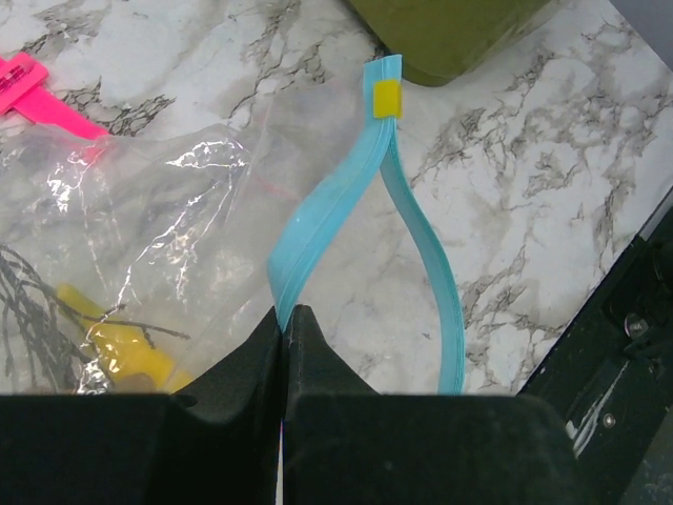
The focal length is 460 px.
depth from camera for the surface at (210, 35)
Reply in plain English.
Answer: I'd say 39.3 cm.
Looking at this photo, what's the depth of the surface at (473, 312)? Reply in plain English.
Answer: 40.4 cm or so.
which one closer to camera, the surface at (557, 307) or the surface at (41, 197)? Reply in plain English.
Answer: Closer: the surface at (41, 197)
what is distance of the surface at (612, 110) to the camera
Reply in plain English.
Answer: Maybe 54.5 cm.
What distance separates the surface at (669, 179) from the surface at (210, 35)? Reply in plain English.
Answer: Looks like 52.5 cm.
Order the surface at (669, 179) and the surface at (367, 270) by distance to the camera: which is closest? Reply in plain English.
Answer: The surface at (367, 270), it seems.
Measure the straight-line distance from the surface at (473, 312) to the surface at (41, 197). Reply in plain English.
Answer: About 35.1 cm.
